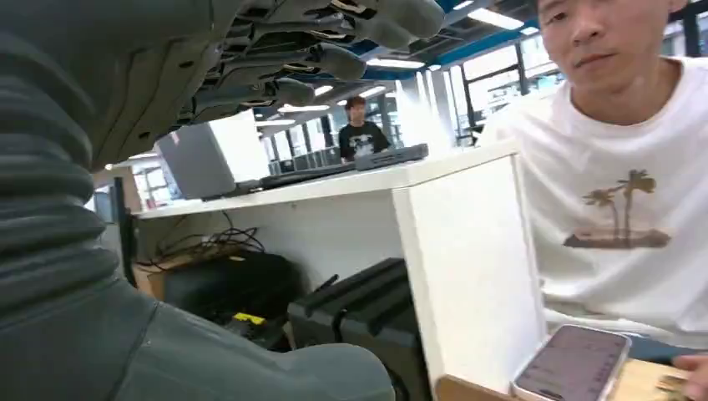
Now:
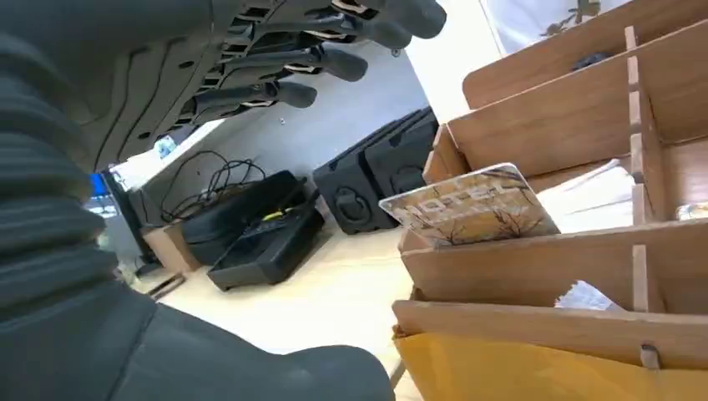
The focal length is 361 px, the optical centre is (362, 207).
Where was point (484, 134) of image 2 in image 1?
out of view
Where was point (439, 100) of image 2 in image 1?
[428, 320]
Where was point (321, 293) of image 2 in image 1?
out of view
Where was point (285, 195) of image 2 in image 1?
[267, 289]
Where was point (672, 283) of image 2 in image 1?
out of view
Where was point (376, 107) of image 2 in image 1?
[387, 234]
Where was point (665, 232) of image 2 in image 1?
out of view
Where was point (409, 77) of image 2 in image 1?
hidden
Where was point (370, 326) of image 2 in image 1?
out of view
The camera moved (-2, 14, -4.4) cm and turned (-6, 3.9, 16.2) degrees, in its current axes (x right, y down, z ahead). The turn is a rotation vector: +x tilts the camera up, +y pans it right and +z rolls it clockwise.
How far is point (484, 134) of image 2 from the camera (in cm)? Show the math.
In image 1: out of view, so can't triangulate
Depth ≈ 21.4 cm
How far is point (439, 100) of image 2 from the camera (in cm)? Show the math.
In image 1: (428, 320)
Lens distortion: small
With the camera's turn undone = (428, 320) rotated by (6, -3.9, -16.2) degrees = (424, 261)
Shift in y = 261 - 100 = 161 px
Pixels from centre = 261 - 207 = 54 px
Depth = (focal length * move down - pixels from centre * move ahead) / shift = (361 * 14 - 54 * (-4.4)) / 161 = (5054 - (-237.6)) / 161 = 5291.6 / 161 = 32.9 cm
